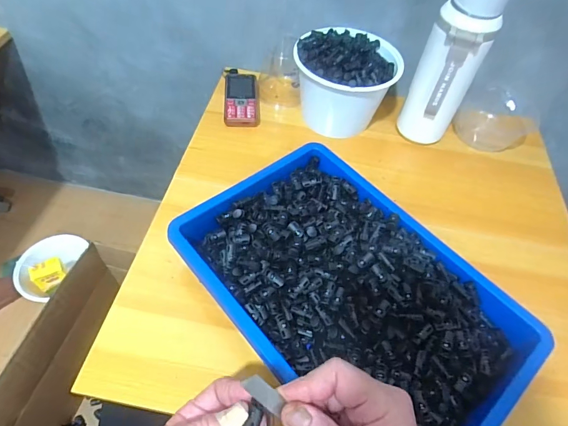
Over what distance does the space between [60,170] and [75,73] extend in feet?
1.382

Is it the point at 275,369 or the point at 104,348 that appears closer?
the point at 275,369

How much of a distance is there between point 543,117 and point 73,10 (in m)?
0.911

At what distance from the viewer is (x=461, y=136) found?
689mm

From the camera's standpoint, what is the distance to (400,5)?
0.609 m

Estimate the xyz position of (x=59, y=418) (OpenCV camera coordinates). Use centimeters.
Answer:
(-45.6, 41.7, 76.2)

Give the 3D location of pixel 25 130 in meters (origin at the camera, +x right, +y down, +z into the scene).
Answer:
(-0.694, -0.220, 1.005)

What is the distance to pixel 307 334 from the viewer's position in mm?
401

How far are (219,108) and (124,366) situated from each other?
1.441 feet

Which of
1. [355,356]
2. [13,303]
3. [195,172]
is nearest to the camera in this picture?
[355,356]

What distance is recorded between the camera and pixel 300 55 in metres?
0.576

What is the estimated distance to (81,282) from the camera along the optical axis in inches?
27.84

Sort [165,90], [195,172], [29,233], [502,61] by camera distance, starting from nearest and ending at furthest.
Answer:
[195,172] < [502,61] < [165,90] < [29,233]

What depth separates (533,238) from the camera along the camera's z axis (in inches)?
22.84

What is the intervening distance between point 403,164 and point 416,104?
136mm

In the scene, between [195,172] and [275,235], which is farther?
[195,172]

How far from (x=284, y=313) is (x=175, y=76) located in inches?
23.34

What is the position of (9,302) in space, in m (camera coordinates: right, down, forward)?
(-0.689, 0.225, 0.942)

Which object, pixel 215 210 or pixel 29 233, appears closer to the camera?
pixel 215 210

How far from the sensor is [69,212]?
44.62 inches

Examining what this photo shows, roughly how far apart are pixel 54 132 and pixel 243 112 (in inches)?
25.16

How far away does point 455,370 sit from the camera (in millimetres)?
373

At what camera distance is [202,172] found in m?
0.579
